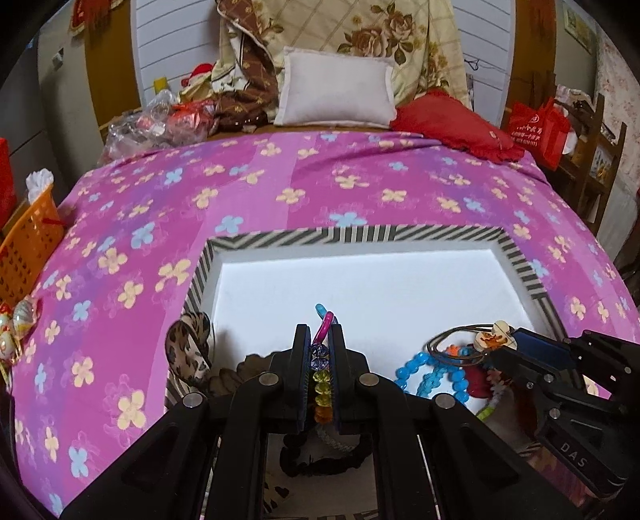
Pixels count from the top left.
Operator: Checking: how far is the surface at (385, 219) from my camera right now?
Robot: Around 29.5 cm
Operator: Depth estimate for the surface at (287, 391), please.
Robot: Around 7.7 cm
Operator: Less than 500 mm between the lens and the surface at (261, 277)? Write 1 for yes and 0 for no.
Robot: 1
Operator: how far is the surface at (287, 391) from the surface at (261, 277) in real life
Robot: Around 16.1 cm
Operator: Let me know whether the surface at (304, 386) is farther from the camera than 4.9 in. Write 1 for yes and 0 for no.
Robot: 0
